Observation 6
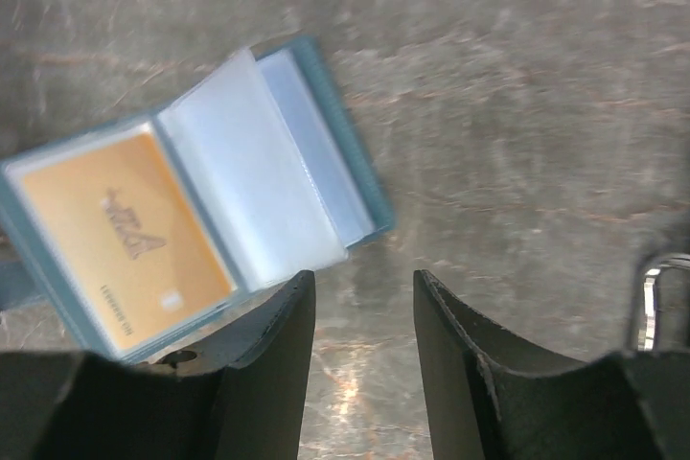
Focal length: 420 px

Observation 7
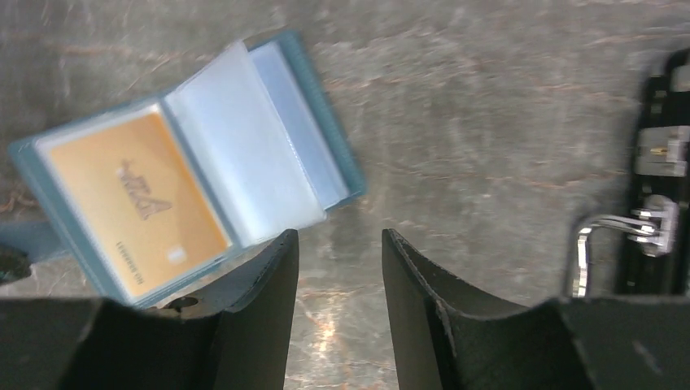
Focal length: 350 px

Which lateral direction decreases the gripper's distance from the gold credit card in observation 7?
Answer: Left.
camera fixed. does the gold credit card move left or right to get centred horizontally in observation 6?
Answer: Right.
